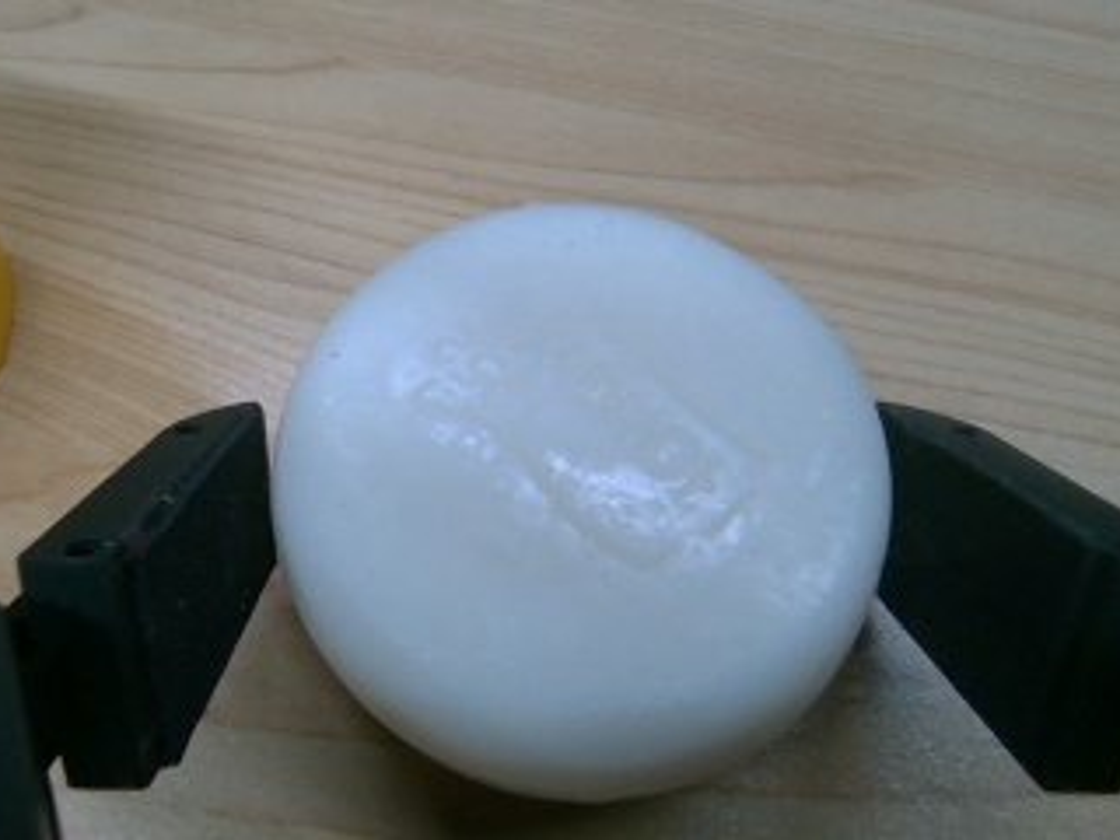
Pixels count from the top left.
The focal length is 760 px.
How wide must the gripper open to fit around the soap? 5.5 cm wide.
